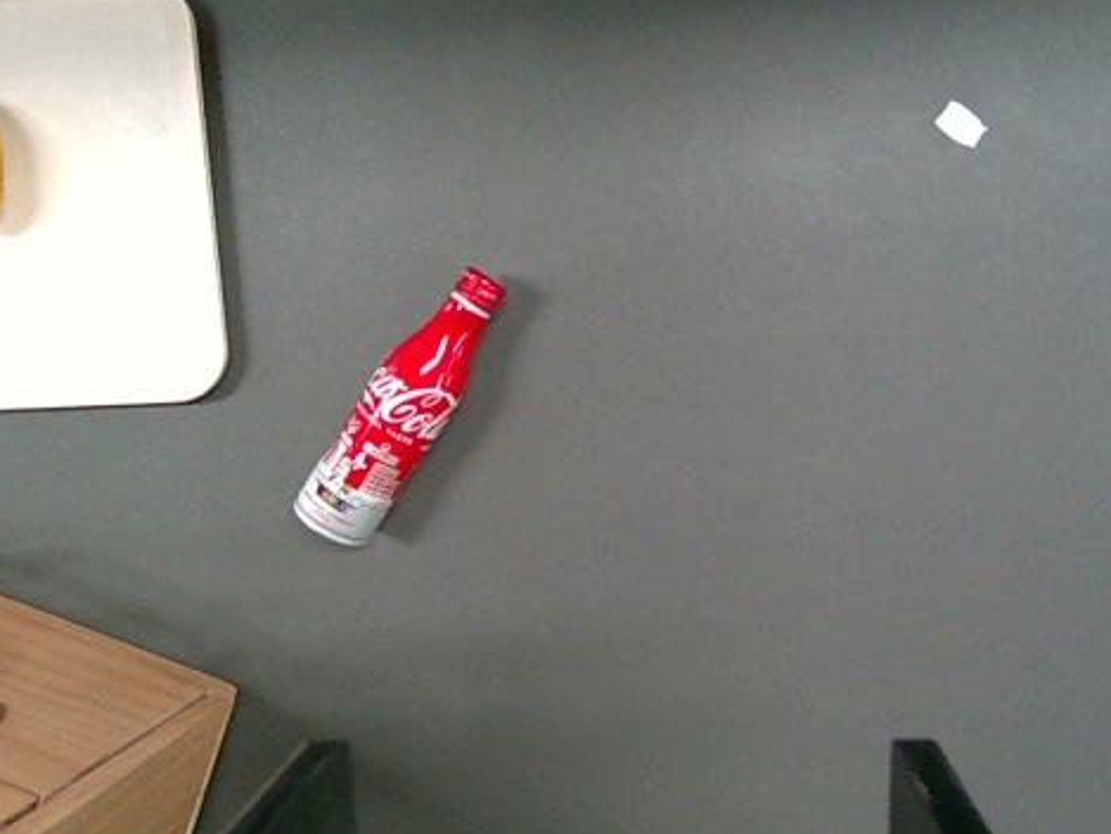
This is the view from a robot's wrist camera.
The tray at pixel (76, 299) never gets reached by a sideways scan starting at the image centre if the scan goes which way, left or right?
right
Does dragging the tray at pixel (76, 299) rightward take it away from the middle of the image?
no
